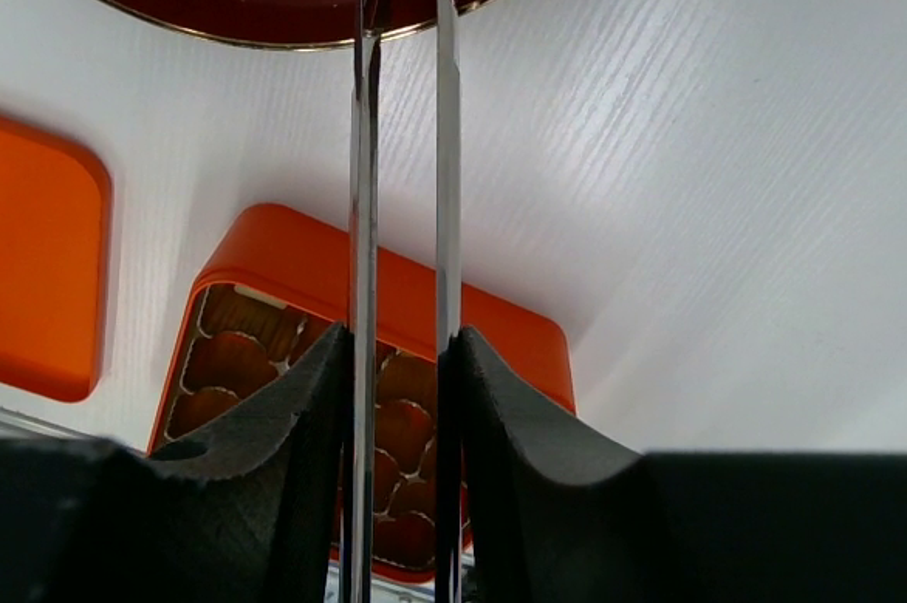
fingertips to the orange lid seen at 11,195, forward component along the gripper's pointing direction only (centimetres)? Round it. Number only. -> 13
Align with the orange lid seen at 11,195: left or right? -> left
